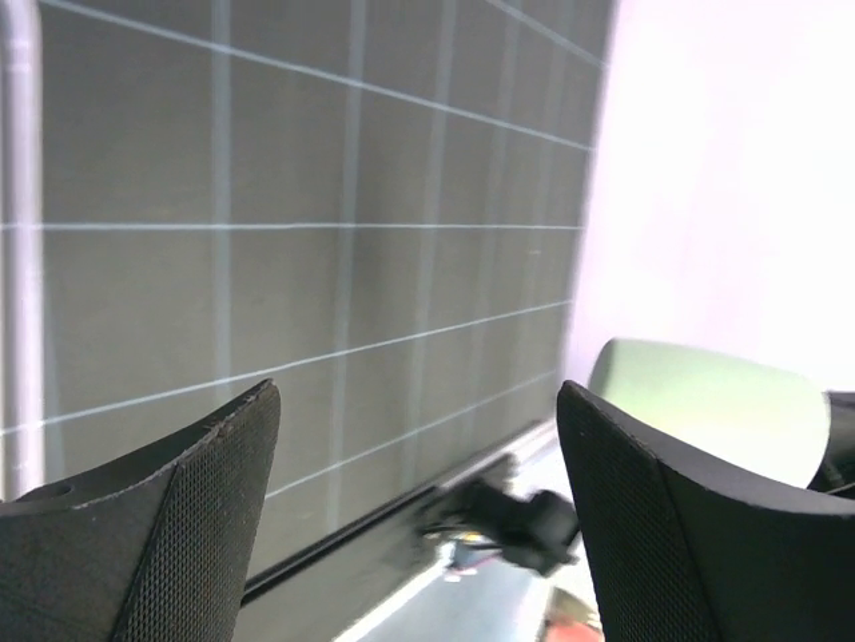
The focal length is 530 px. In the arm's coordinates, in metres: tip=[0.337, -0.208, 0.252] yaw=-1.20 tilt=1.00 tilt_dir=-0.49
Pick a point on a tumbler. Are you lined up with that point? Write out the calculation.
Tumbler: pixel (708, 399)
Where the gripper would land, going straight down: (96, 276)
Gap right in the image ≈ 0.180 m
Gap up in the image ≈ -0.056 m
Image right, in the arm's axes = (cos(yaw), sin(yaw)) = (cos(-1.20), sin(-1.20)) = (0.362, -0.932)
Image up, in the arm's axes = (-sin(yaw), cos(yaw)) = (0.932, 0.362)
Move = gap right * image right + gap up * image up = 0.180 * (0.362, -0.932) + (-0.056) * (0.932, 0.362) = (0.013, -0.188) m
Target = tip + move = (0.337, -0.208) + (0.013, -0.188) = (0.350, -0.396) m
Distance to move = sqrt(0.013^2 + (-0.188)^2) = 0.188 m
Lined up (within 0.02 m)? 0.188 >= 0.02, so no
